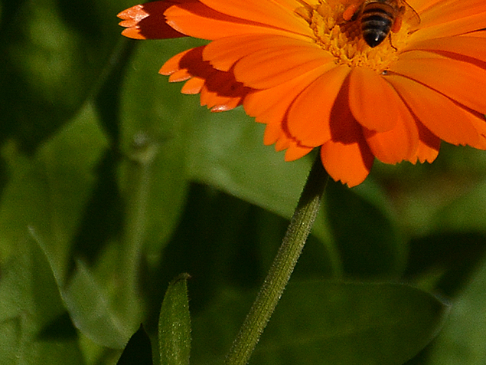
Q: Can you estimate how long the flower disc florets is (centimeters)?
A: 1.6
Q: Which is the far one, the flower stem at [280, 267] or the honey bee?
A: honey bee
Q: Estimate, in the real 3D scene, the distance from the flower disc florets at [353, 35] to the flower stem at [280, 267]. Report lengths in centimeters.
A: 5.0
